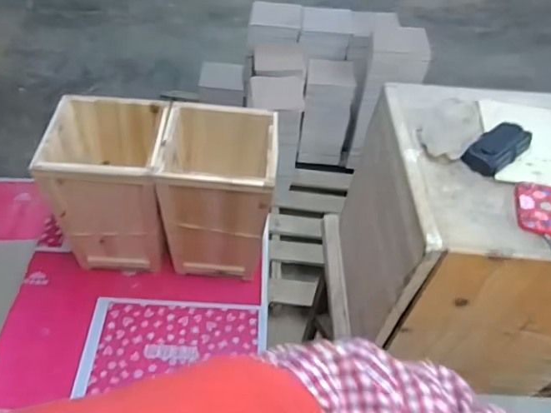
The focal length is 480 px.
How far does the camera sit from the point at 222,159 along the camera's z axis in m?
1.196

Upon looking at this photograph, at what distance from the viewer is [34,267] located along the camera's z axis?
1.202 metres

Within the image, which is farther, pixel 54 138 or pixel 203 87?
pixel 203 87

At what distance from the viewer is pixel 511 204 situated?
615 millimetres

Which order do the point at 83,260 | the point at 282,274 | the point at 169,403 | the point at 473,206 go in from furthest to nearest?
the point at 282,274 → the point at 83,260 → the point at 473,206 → the point at 169,403

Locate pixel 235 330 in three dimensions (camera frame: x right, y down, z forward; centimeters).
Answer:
(-9.6, 29.7, 114.9)

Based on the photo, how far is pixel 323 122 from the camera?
1819 mm

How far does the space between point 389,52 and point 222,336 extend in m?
1.155

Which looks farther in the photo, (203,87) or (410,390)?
(203,87)

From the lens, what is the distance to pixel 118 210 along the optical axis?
3.418ft

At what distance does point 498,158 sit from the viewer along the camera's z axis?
65.2 cm

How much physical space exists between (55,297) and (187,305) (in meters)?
0.329

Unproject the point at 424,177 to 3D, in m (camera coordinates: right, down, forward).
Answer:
(0.196, -0.038, 0.641)

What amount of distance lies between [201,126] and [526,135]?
2.262 feet

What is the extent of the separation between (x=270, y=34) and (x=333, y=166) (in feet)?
1.824

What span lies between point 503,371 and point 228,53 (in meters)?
2.167

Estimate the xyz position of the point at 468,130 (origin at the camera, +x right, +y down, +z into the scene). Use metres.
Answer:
(0.264, -0.104, 0.667)

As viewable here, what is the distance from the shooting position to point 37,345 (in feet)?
3.572

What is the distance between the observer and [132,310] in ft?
3.795

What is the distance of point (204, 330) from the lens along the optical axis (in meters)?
1.145

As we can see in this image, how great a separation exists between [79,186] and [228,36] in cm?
187.8

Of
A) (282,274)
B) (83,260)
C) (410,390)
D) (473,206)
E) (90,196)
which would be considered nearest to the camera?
(410,390)
